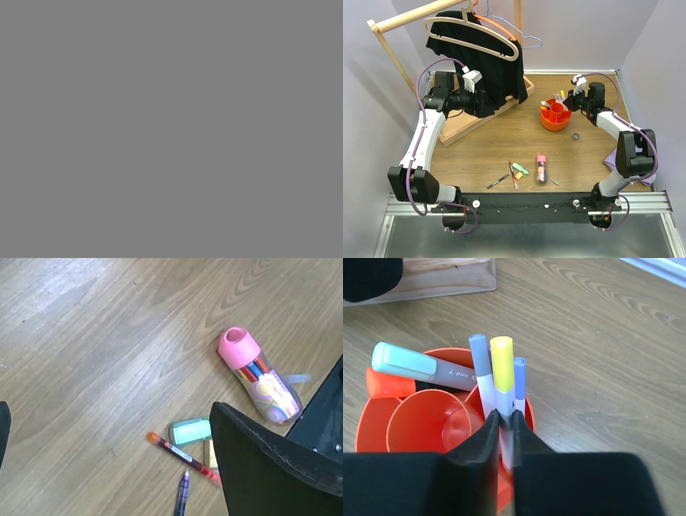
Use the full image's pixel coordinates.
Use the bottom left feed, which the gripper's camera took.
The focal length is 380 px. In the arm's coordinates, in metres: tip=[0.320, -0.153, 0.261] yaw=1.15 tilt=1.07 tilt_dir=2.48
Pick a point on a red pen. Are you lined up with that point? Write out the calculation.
Red pen: at (180, 455)
Going straight down, the gripper lands at: (20, 416)
Error right in the image ~ 0.175 m
Error up in the image ~ -0.044 m
Image right, in the arm's axes = (cos(yaw), sin(yaw)) = (cos(1.15), sin(1.15)) = (0.408, 0.913)
Image up, in the arm's axes = (-sin(yaw), cos(yaw)) = (-0.913, 0.408)
Move = error right * image right + error up * image up = 0.175 * (0.408, 0.913) + (-0.044) * (-0.913, 0.408) = (0.112, 0.142) m
Target = tip + move = (0.320, -0.153) + (0.112, 0.142) = (0.432, -0.011) m
Distance to move = sqrt(0.112**2 + 0.142**2) = 0.181 m
Lined up (within 0.02 m)? 0.181 >= 0.02, so no
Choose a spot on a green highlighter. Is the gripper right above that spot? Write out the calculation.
Green highlighter: at (190, 431)
Going straight down, the gripper lands at: (20, 416)
Error right in the image ~ 0.185 m
Error up in the image ~ -0.017 m
Image right, in the arm's axes = (cos(yaw), sin(yaw)) = (cos(1.15), sin(1.15)) = (0.408, 0.913)
Image up, in the arm's axes = (-sin(yaw), cos(yaw)) = (-0.913, 0.408)
Move = error right * image right + error up * image up = 0.185 * (0.408, 0.913) + (-0.017) * (-0.913, 0.408) = (0.091, 0.162) m
Target = tip + move = (0.320, -0.153) + (0.091, 0.162) = (0.411, 0.009) m
Distance to move = sqrt(0.091**2 + 0.162**2) = 0.186 m
Lined up (within 0.02 m)? 0.186 >= 0.02, so no
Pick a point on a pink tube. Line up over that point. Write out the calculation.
Pink tube: at (258, 379)
Going straight down, the gripper lands at: (20, 416)
Error right in the image ~ 0.267 m
Error up in the image ~ 0.042 m
Image right, in the arm's axes = (cos(yaw), sin(yaw)) = (cos(1.15), sin(1.15)) = (0.408, 0.913)
Image up, in the arm's axes = (-sin(yaw), cos(yaw)) = (-0.913, 0.408)
Move = error right * image right + error up * image up = 0.267 * (0.408, 0.913) + 0.042 * (-0.913, 0.408) = (0.071, 0.261) m
Target = tip + move = (0.320, -0.153) + (0.071, 0.261) = (0.391, 0.108) m
Distance to move = sqrt(0.071**2 + 0.261**2) = 0.270 m
Already lined up (within 0.02 m)? 0.270 >= 0.02, so no
